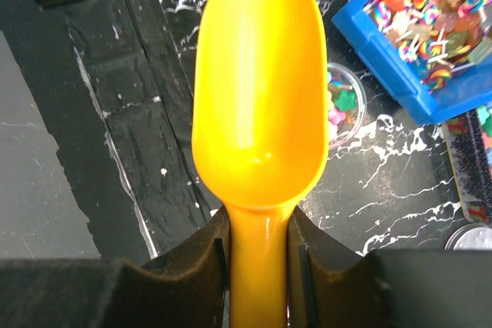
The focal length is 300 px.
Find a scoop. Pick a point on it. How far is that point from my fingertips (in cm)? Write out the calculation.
Where the fingertips would meet: at (260, 207), depth ≈ 14.9 cm
Scoop: at (260, 142), depth ≈ 14.2 cm
Ahead = object depth - fingertip depth = 14.2 - 14.9 = -0.7 cm
Right of the fingertips ≈ 0.0 cm
Down from the fingertips ≈ -3.2 cm
Straight-line distance = √(ahead² + right² + down²) = √((-0.7)² + 0.0² + (-3.2)²) = 3.3 cm
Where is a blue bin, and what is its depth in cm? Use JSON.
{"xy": [488, 81], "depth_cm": 27.2}
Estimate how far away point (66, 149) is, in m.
0.307
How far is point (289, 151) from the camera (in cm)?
13.5
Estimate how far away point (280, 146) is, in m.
0.138
